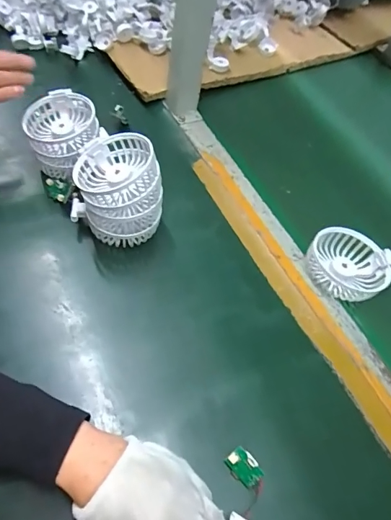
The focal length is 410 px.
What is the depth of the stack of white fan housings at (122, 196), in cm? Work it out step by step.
Edge pixels: (119, 132), (119, 247)
Physical size ≈ 13.5 cm
Apparent size = 247 - 132 = 115 px
Depth = focal length · physical size / apparent size = 410 · 13.5 / 115 = 48.1 cm
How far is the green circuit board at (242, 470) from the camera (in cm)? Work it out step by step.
Edge pixels: (229, 454), (259, 484)
Physical size ≈ 3.7 cm
Apparent size = √((259 - 229)² + (484 - 454)²) = 42 px
Depth = focal length · physical size / apparent size = 410 · 3.7 / 42 = 36.1 cm
